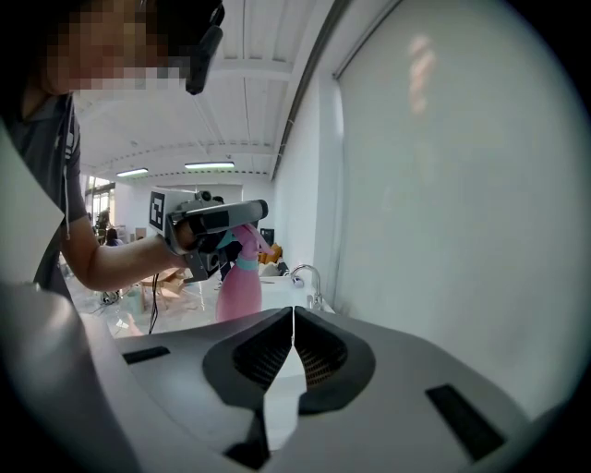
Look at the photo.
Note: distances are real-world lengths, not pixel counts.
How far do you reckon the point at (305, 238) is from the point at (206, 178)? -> That's roughly 4233 mm.
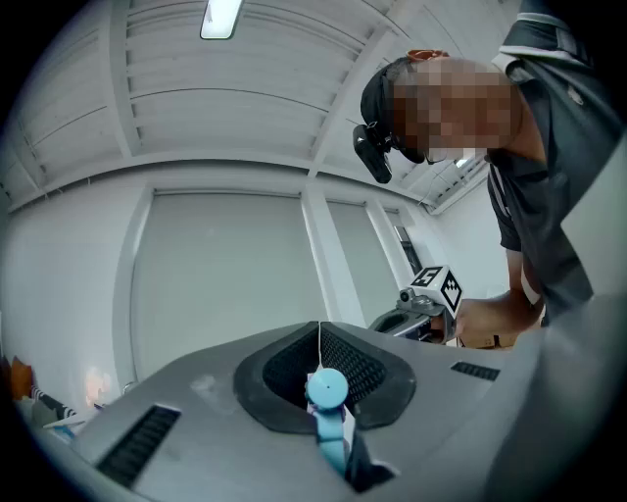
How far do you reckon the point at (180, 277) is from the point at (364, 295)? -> That's roughly 1497 mm.
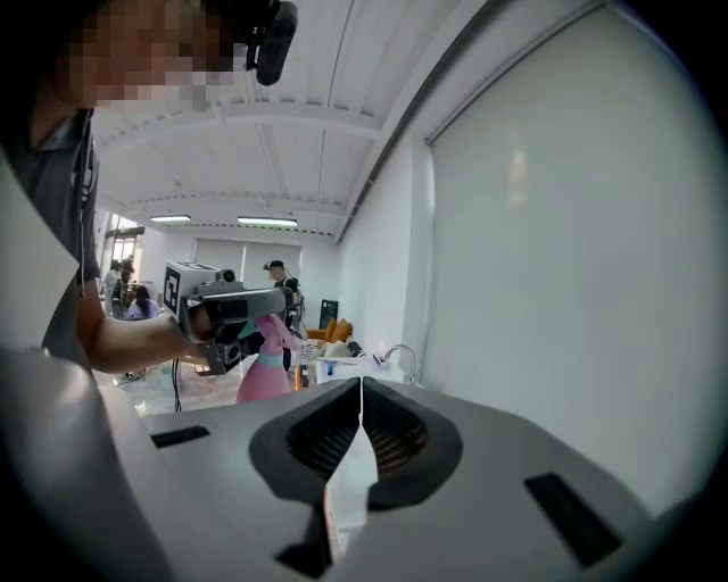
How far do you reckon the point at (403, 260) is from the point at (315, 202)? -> That's roughly 2363 mm.
